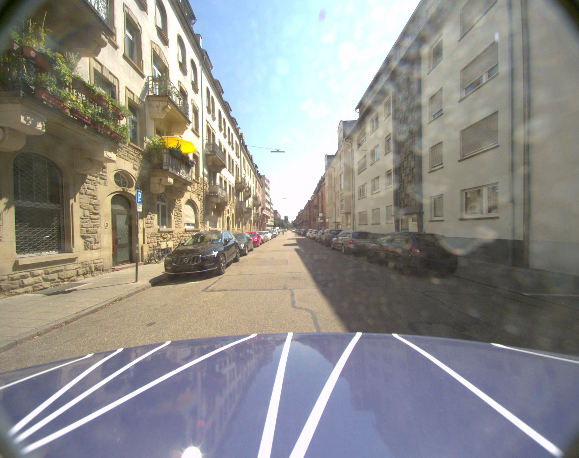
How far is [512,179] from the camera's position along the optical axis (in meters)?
7.38

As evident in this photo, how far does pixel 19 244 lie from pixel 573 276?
603 inches

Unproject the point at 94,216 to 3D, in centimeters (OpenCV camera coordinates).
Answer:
(-678, -50, 702)

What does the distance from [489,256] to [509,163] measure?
11.9 feet

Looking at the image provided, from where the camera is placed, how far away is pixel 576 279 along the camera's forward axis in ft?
19.2

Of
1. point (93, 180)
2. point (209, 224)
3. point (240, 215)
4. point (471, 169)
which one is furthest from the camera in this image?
point (240, 215)

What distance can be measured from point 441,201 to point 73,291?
15.9m

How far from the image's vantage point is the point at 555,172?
627cm

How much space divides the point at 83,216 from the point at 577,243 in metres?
15.1

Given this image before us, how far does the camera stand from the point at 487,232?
841cm

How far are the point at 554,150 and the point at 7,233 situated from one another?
49.8ft

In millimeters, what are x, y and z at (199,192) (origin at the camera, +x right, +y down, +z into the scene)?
(-7156, -3025, 15973)

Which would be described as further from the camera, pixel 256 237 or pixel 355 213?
pixel 355 213

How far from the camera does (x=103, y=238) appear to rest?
293 inches

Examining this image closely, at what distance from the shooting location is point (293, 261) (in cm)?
998

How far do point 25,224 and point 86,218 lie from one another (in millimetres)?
1455

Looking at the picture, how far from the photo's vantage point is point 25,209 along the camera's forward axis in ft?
17.8

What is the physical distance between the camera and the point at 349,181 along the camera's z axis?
25234 mm

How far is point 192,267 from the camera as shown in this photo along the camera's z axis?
21.5 ft

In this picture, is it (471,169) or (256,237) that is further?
(256,237)

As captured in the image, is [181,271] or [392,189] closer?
[181,271]

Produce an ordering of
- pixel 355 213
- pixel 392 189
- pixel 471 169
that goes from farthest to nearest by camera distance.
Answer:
pixel 355 213 → pixel 392 189 → pixel 471 169

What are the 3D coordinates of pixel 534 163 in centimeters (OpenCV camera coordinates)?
(814, -226, 678)
